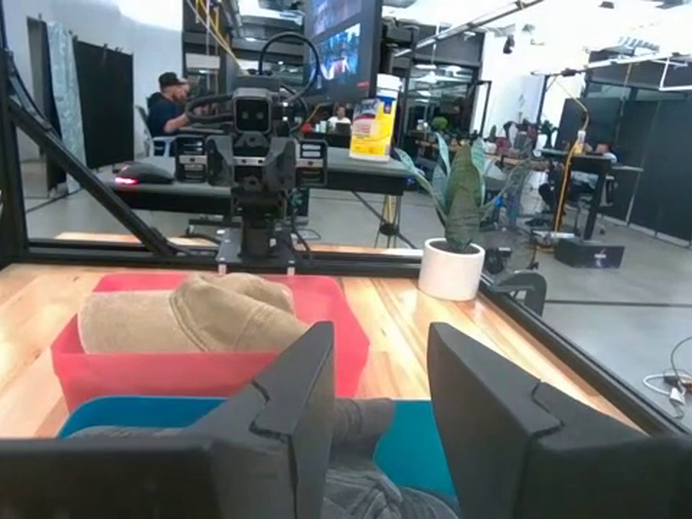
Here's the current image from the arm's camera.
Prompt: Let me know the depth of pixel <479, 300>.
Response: approx. 0.729 metres

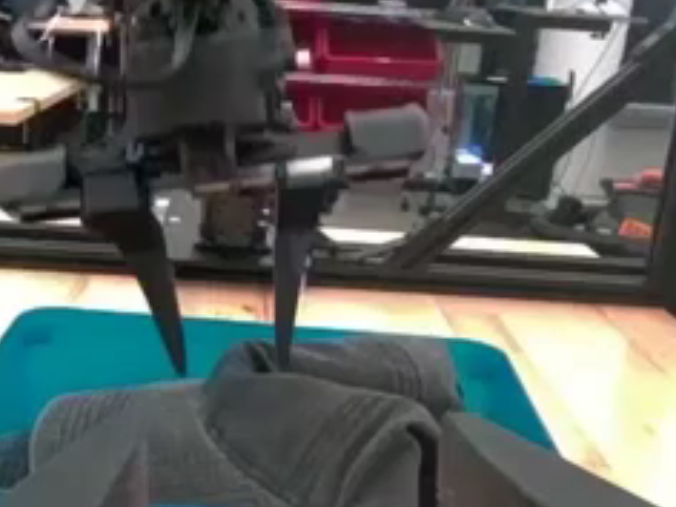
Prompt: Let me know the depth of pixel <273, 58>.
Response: approx. 0.339 metres

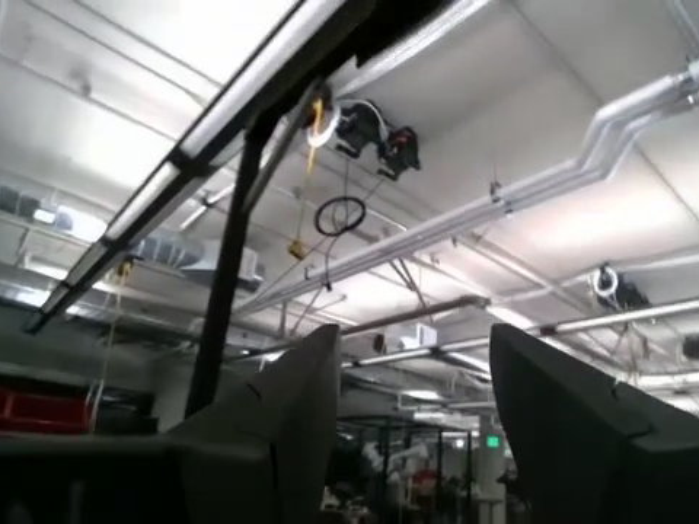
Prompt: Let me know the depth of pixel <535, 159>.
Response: approx. 1.991 metres

